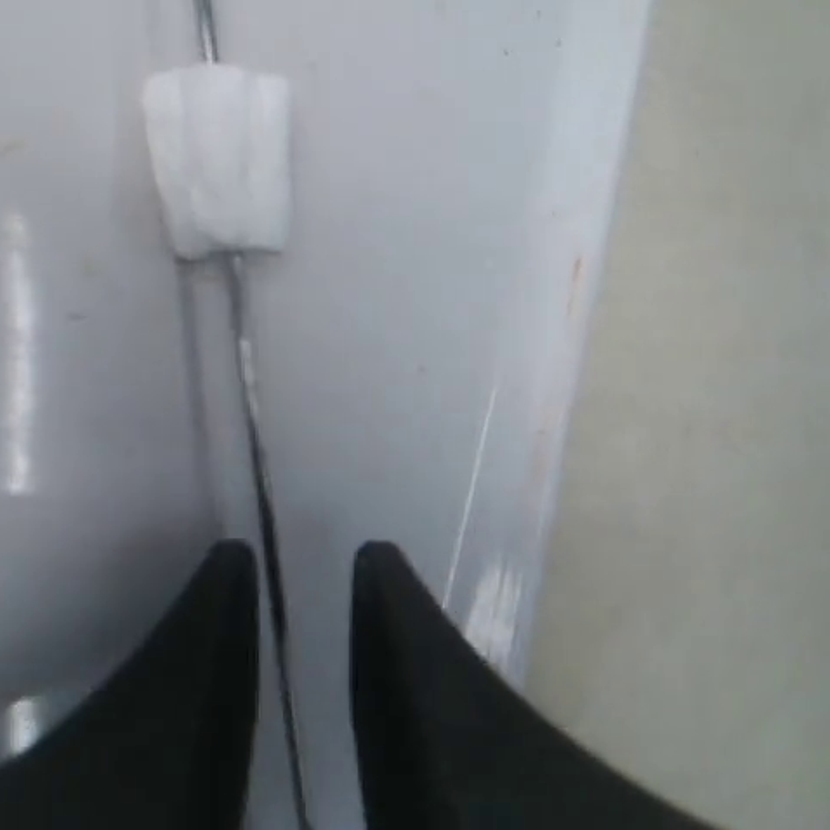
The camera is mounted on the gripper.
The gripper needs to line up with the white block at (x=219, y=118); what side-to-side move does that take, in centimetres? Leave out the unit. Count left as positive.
1.4
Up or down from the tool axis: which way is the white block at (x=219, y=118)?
up
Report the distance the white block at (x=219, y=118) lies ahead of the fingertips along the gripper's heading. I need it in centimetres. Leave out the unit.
3.4
